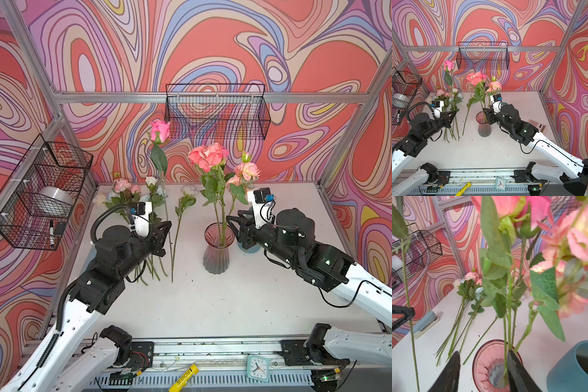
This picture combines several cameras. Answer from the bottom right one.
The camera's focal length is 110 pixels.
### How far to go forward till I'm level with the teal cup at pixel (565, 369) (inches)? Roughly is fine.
3 in

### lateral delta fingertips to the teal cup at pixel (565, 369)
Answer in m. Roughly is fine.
0.16 m right

